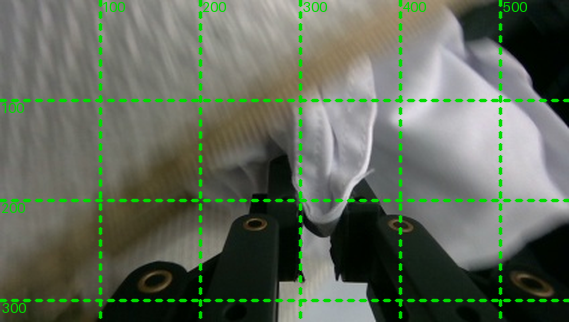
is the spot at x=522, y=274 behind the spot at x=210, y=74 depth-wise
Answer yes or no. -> No
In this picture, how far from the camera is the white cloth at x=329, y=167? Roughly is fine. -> 4 inches
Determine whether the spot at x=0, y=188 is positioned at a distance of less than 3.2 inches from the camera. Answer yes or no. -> No
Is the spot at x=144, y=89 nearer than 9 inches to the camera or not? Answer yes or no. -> Yes
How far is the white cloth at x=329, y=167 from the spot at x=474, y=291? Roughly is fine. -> 2 inches
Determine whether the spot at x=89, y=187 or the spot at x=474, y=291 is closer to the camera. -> The spot at x=474, y=291
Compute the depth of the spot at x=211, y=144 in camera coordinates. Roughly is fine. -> 4 inches
